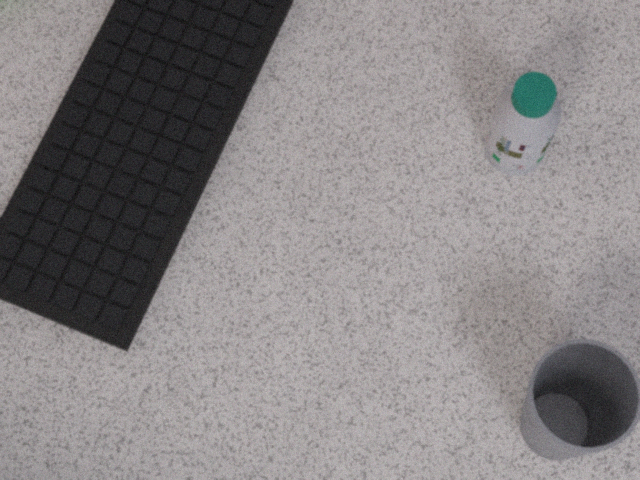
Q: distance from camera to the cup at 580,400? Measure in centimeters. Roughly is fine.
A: 88 centimeters
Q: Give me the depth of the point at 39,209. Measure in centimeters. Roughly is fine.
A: 93 centimeters
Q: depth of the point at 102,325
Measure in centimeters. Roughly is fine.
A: 90 centimeters
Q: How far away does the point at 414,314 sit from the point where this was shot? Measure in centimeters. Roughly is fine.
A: 92 centimeters
